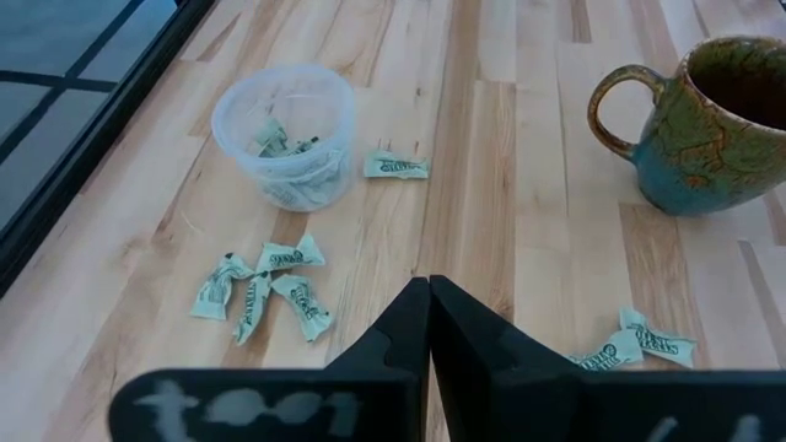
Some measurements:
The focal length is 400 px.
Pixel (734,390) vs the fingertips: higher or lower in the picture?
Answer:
Lower.
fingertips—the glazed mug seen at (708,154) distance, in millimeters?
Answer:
255 millimeters.
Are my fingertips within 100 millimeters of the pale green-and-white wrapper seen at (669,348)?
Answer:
No.
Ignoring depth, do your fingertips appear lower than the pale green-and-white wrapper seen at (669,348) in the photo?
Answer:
No.
